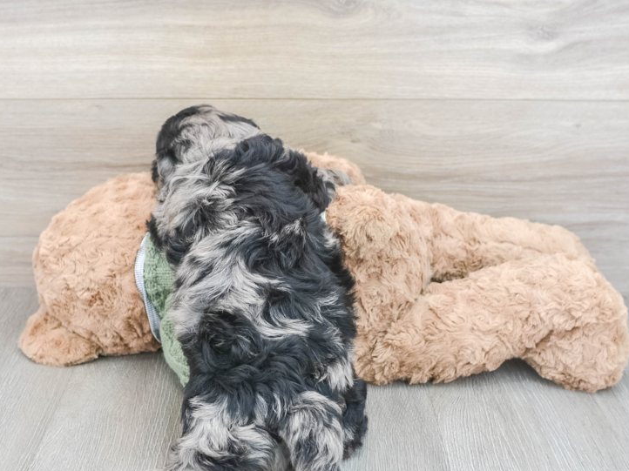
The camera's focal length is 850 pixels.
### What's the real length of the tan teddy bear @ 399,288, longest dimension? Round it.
46 cm

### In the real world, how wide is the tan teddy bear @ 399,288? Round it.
16 cm

